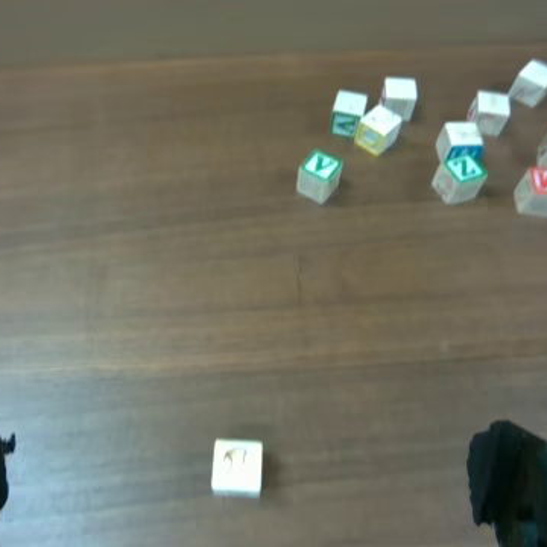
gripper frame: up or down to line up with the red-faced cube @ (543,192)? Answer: down
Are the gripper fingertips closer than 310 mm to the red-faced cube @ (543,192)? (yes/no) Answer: no
